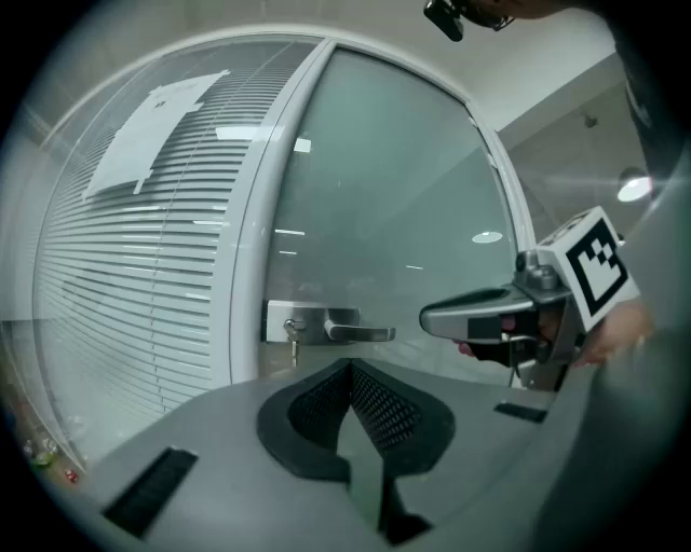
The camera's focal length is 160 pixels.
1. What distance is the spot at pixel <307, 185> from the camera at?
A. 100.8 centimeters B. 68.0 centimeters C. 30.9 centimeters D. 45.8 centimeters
C
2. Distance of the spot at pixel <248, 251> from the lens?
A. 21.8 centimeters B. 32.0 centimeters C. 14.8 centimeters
A
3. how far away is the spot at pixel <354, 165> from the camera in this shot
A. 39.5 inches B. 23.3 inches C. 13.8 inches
C
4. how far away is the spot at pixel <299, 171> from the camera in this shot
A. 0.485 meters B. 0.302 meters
B
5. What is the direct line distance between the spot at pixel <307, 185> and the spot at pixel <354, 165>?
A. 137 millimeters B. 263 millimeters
A
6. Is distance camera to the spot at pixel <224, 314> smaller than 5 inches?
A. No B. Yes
A
